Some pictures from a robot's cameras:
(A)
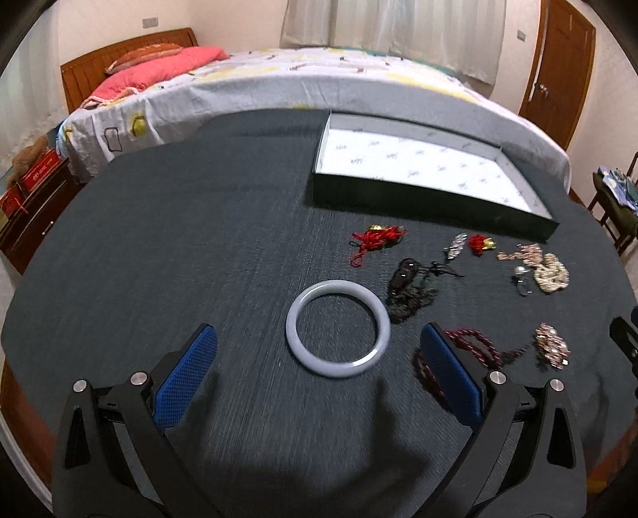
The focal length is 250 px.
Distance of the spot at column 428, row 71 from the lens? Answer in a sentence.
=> The z-distance from the camera to the spot at column 428, row 71 is 98.7 cm.
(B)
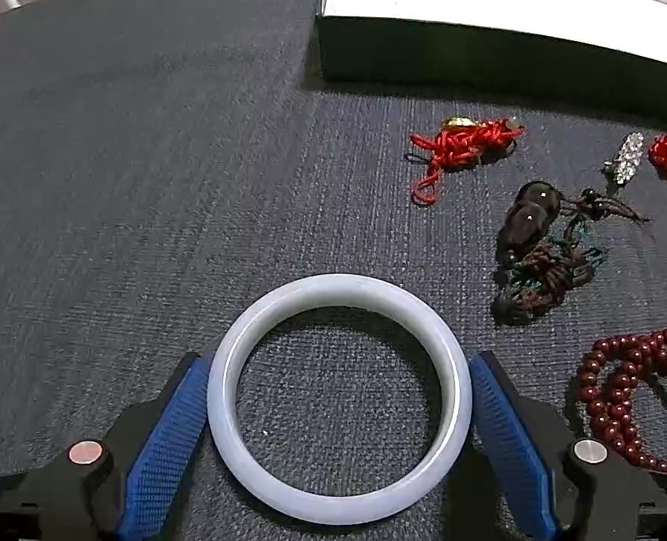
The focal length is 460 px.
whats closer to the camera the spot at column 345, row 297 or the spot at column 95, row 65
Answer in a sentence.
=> Weighing the spot at column 345, row 297 against the spot at column 95, row 65 for camera distance, the nearer is the spot at column 345, row 297.
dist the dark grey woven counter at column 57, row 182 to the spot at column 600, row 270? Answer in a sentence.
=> The Euclidean distance from the dark grey woven counter at column 57, row 182 to the spot at column 600, row 270 measures 22.6 cm.
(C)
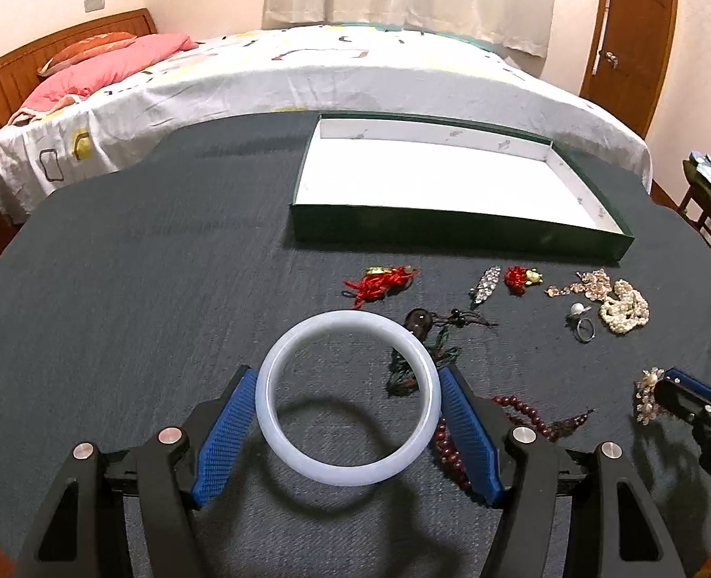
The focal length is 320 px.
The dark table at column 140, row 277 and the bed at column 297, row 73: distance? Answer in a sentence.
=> The bed at column 297, row 73 lies at a distance from the dark table at column 140, row 277 of about 46.9 cm.
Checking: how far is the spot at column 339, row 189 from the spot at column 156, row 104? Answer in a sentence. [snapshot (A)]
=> Measured point to point, the spot at column 339, row 189 and the spot at column 156, row 104 are 70.9 cm apart.
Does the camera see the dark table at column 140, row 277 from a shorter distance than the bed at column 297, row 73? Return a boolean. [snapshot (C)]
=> true
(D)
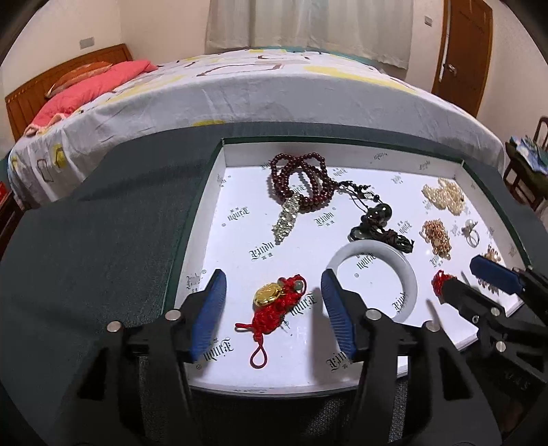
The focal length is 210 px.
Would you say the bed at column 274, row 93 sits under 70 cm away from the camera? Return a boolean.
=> true
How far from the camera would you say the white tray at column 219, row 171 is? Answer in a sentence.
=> The camera's distance to the white tray at column 219, row 171 comes out to 19.6 cm.
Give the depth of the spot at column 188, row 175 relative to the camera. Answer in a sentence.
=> From the look of it, the spot at column 188, row 175 is 22.5 cm from the camera.
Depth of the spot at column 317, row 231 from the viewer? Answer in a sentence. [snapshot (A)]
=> The range from the camera to the spot at column 317, row 231 is 21.9 cm.
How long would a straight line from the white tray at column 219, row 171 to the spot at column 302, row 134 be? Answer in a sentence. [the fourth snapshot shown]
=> The distance of the white tray at column 219, row 171 from the spot at column 302, row 134 is about 16.5 cm.
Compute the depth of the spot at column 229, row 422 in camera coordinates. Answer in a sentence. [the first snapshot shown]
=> The distance between the lens and the spot at column 229, row 422 is 11.8 cm.
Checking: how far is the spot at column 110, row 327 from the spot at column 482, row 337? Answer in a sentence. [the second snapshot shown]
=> The real-world distance between the spot at column 110, row 327 and the spot at column 482, row 337 is approximately 12.0 cm.
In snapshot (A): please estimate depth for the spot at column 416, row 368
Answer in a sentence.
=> From the lens, the spot at column 416, row 368 is about 14.4 cm away.
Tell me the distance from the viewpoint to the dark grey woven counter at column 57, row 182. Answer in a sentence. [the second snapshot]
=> Seen from the camera, the dark grey woven counter at column 57, row 182 lies at a depth of 17.6 cm.
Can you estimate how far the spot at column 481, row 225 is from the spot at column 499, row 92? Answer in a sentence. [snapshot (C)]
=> The segment joining the spot at column 499, row 92 and the spot at column 481, row 225 has a length of 42.9 cm.
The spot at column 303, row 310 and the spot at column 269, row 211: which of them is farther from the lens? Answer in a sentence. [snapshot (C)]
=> Between the spot at column 303, row 310 and the spot at column 269, row 211, the object deeper in the scene is the spot at column 269, row 211.
